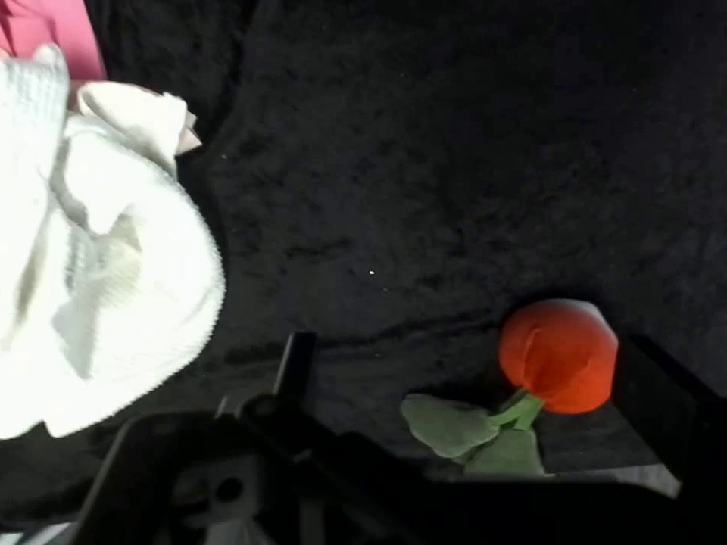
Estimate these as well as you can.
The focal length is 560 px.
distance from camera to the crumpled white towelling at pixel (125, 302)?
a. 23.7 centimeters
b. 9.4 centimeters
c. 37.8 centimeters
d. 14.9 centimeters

c

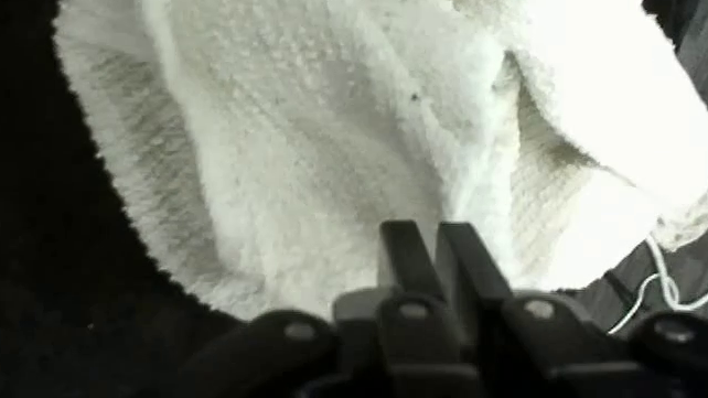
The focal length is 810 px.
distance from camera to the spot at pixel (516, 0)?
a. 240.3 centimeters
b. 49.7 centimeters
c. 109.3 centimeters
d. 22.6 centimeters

d

